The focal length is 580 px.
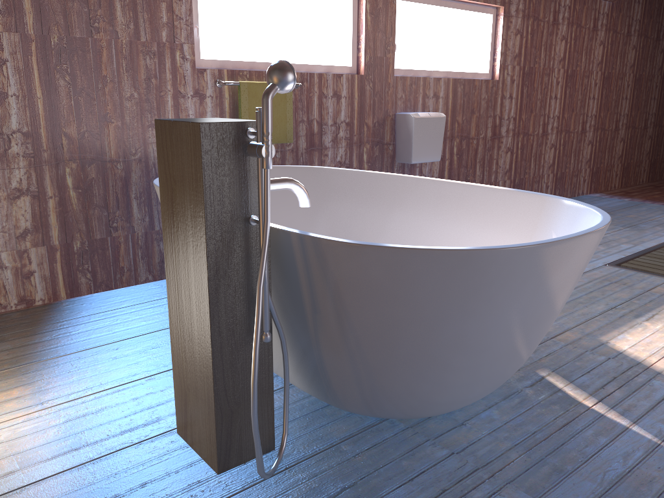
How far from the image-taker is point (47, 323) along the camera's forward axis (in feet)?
8.70

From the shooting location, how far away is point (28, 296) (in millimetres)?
2862

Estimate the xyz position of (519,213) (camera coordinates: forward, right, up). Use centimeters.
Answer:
(230, 75, 14)

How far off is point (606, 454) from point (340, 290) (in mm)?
935

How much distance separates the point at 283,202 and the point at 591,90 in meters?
4.28

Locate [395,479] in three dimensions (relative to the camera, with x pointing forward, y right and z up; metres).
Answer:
(1.58, 0.18, -0.63)

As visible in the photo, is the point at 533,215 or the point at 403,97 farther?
the point at 403,97

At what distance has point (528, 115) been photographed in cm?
527

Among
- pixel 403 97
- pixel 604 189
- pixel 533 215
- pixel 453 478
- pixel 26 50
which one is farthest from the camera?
pixel 604 189

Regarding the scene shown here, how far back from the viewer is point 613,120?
6.35 m

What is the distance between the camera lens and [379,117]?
4.11 m

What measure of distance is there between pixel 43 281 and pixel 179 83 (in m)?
1.25

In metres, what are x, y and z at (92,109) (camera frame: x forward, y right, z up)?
(2.88, -1.20, 0.70)

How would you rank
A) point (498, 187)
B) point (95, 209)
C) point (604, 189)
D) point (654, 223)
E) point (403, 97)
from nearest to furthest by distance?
1. point (498, 187)
2. point (95, 209)
3. point (403, 97)
4. point (654, 223)
5. point (604, 189)

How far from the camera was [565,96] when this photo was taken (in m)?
5.62

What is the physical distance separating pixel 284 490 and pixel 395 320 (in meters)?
0.54

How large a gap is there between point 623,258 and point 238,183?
3.20 meters

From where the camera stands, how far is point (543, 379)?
2.14 meters

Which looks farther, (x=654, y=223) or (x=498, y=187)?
(x=654, y=223)

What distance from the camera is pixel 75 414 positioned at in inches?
74.4

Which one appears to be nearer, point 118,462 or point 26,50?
point 118,462

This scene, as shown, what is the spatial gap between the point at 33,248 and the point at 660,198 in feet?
19.6

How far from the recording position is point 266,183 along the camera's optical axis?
140cm
